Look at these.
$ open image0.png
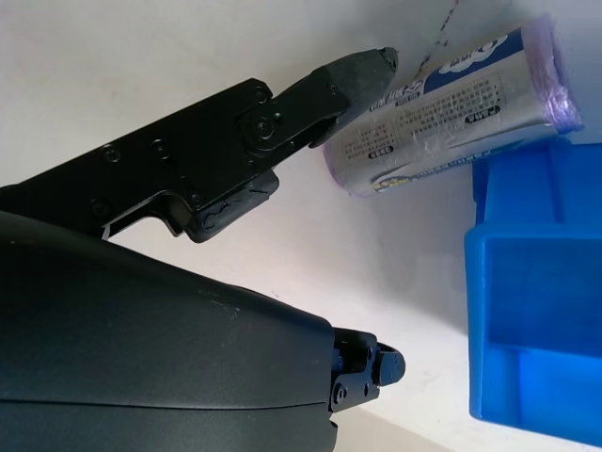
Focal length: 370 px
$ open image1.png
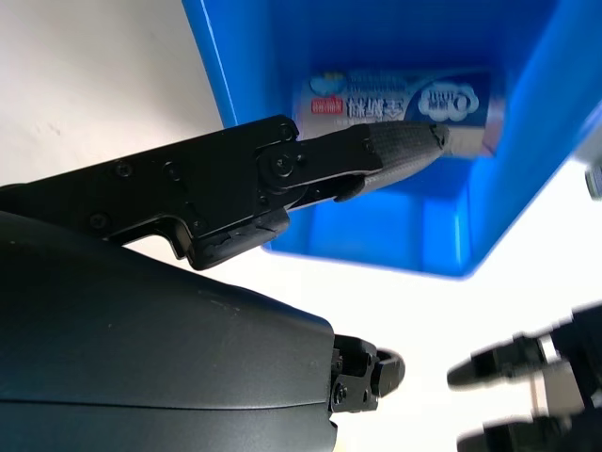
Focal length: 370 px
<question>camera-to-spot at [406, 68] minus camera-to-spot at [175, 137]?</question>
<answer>about -7.8 centimeters</answer>
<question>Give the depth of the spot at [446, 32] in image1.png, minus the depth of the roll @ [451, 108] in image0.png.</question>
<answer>3.1 centimeters</answer>
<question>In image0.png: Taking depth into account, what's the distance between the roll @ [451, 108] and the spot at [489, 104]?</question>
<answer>about 1.5 centimeters</answer>
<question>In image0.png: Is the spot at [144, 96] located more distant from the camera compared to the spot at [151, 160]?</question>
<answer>yes</answer>
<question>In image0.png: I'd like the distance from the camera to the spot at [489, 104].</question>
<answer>about 14.5 centimeters</answer>
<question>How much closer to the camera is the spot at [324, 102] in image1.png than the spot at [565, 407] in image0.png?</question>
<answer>6.1 centimeters</answer>
